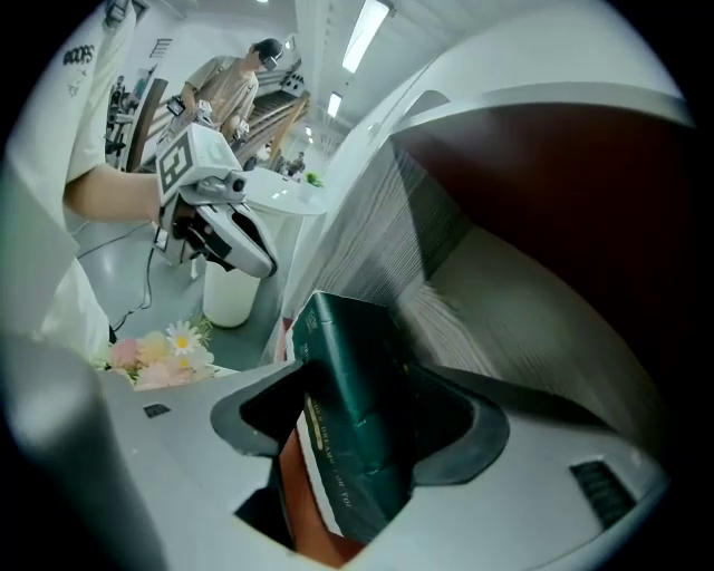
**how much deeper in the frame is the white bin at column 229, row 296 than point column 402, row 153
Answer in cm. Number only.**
64.9

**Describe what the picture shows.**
A wide-angle view from a gripper shows a dark green book between its jaws, with flowers to the left, a person's arm beside another handheld gripper, and someone wearing a cap further back in a bright room.

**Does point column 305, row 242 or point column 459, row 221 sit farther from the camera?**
point column 305, row 242

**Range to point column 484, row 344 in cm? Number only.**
12.4

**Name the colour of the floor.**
Greyish green

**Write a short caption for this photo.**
A gripper holds a dark green book while people work with handheld devices in the background.

